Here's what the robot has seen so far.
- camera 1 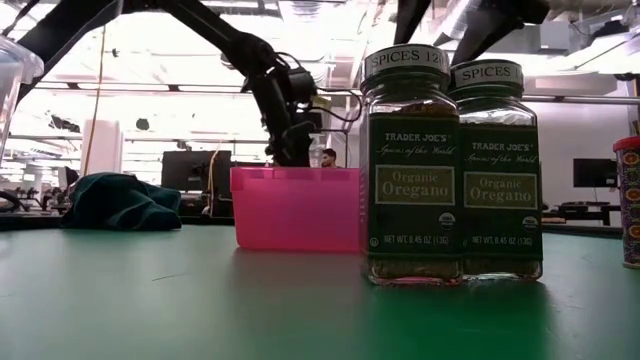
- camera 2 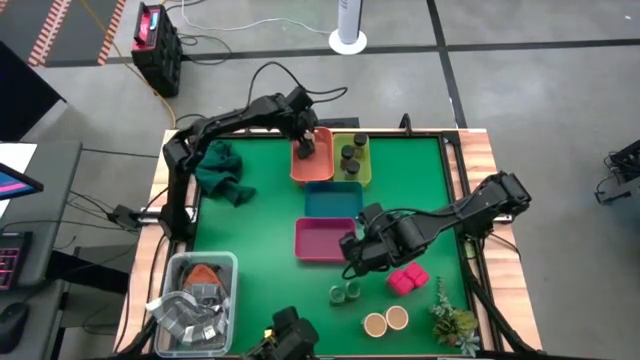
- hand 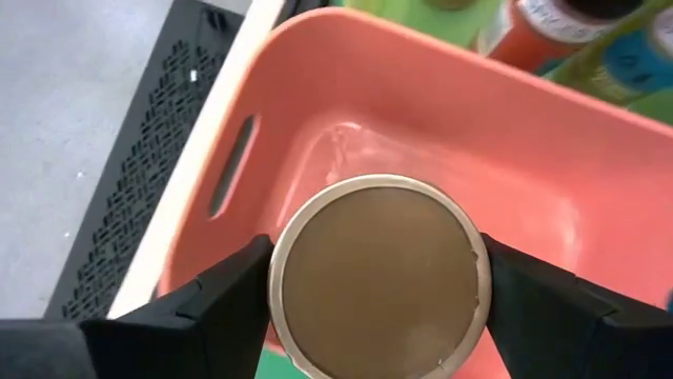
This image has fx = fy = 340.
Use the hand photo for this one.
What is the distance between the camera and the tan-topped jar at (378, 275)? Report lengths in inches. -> 4 inches.
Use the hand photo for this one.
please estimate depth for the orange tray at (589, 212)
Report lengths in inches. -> 8 inches.
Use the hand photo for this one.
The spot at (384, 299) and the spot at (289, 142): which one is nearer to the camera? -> The spot at (384, 299).
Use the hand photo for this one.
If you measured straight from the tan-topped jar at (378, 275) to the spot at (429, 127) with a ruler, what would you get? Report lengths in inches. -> 5 inches.
